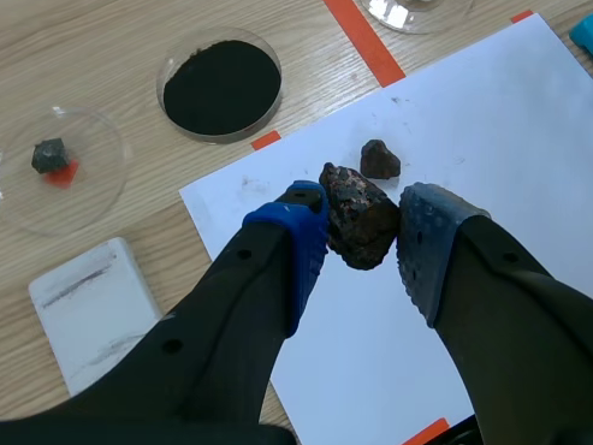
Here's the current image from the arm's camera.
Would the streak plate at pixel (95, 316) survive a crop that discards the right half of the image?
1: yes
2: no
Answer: 1
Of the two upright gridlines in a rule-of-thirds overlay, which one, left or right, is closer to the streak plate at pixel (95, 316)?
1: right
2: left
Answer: 2
